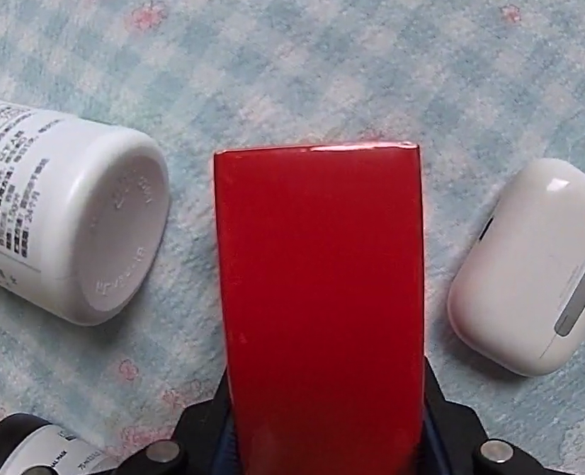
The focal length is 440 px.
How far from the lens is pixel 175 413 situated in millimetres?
129

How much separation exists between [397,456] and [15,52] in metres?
0.17

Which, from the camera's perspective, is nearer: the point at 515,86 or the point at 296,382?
the point at 296,382

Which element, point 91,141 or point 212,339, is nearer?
point 91,141

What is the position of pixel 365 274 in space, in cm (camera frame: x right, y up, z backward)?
(1.4, -0.7, -8.3)

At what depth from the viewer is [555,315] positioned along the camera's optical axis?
98mm

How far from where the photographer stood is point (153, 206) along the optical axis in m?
0.11

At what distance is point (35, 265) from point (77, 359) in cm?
6.5

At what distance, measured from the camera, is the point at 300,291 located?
0.09 meters

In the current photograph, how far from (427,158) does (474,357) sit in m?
0.06

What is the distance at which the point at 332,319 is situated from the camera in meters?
0.08

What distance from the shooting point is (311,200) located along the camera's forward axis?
8.3 centimetres

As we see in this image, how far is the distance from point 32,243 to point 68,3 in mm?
96

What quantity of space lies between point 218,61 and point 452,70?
6.7 cm

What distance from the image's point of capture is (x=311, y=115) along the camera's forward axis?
0.12 m

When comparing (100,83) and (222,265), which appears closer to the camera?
(222,265)

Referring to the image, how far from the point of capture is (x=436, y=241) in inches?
4.60

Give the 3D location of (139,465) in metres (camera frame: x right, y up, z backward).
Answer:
(-0.030, -0.043, -0.072)

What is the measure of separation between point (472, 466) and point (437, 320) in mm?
53

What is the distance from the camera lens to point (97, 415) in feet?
0.43

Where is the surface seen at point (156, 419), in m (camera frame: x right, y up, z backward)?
(-0.046, -0.059, -0.130)
